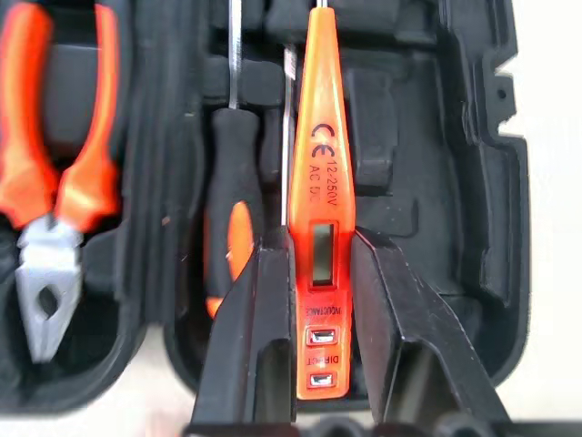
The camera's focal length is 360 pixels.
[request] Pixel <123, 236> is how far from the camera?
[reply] 12.1 cm
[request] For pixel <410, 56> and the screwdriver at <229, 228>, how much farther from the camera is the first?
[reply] 3.5 cm
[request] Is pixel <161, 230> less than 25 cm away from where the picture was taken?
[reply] yes
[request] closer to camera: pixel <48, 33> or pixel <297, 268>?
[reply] pixel <297, 268>
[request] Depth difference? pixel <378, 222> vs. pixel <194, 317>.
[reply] 2.3 cm
